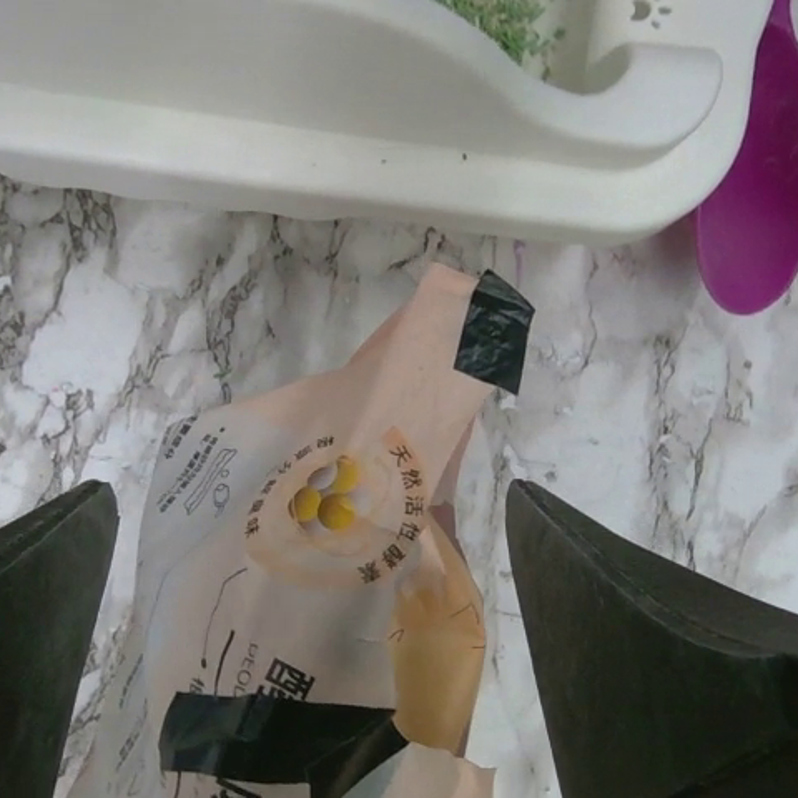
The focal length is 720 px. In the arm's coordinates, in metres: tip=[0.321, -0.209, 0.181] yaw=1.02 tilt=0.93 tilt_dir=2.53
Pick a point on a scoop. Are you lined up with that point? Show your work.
Scoop: pixel (755, 211)
Where the gripper would land if it went straight down: (304, 489)
Gap right in the picture ≈ 0.185 m
Gap up in the picture ≈ 0.106 m
Picture right, in the arm's axes = (cos(yaw), sin(yaw)) = (cos(1.02), sin(1.02)) = (0.523, 0.852)
Picture up, in the arm's axes = (-sin(yaw), cos(yaw)) = (-0.852, 0.523)
Move = gap right · picture right + gap up · picture up = 0.185 · (0.523, 0.852) + 0.106 · (-0.852, 0.523) = (0.006, 0.213) m
Goal = tip + move = (0.321, -0.209) + (0.006, 0.213) = (0.327, 0.004) m
Distance to move = √(0.006² + 0.213²) = 0.213 m
Lined up (within 0.02 m)? 0.213 ≥ 0.02, so no
